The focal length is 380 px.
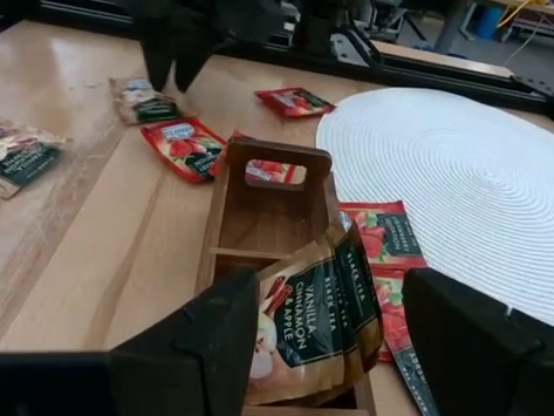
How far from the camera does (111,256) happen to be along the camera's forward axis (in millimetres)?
238

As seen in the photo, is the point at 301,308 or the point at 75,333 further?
the point at 75,333

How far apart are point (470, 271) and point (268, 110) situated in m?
0.253

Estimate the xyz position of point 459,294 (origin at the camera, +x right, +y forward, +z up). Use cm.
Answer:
(3.9, 7.9, -1.9)

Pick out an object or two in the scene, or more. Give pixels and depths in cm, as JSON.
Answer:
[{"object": "pale sachet", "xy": [316, 314], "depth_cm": 15.5}]

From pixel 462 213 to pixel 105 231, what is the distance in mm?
285

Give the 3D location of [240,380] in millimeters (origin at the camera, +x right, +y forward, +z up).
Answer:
(-8, 83, -38)

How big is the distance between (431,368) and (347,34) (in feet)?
1.613

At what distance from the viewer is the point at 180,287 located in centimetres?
22.9

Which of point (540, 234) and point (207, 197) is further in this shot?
point (540, 234)

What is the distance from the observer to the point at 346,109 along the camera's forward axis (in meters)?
0.434

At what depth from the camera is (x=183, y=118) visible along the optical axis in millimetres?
362

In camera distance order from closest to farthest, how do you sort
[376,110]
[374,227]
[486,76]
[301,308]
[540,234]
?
[301,308]
[374,227]
[540,234]
[376,110]
[486,76]

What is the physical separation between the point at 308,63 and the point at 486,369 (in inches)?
19.07

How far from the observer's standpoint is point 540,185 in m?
0.379

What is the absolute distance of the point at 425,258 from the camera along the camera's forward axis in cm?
27.7

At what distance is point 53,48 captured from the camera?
435 millimetres

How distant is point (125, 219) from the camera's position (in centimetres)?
26.3
